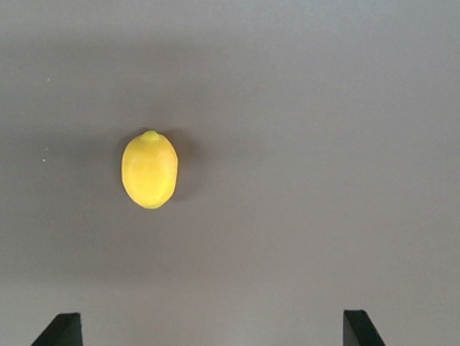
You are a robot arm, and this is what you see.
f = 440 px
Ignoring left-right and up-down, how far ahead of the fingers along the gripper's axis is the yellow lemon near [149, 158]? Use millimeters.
I'd say 317 mm.
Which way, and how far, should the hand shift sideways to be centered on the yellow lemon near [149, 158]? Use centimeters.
Estimate: 8.6 cm to the left.
